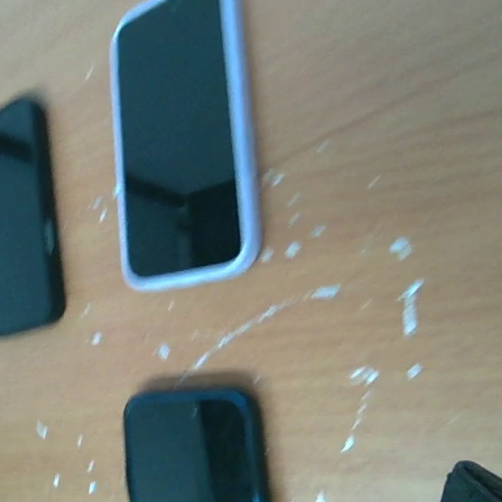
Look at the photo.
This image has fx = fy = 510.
<question>What's the left-right separation from the fingertips to the cased phone at 183,147?</question>
<answer>Left: 0.3 inches.</answer>
<question>How deep is the bare black phone at 194,498 relative to the fingertips, in the gripper's pointing direction?</question>
<answer>3.8 inches.</answer>
<question>How far should I advance the hand so its fingertips are level with the cased phone at 183,147?</question>
<answer>7.3 inches.</answer>
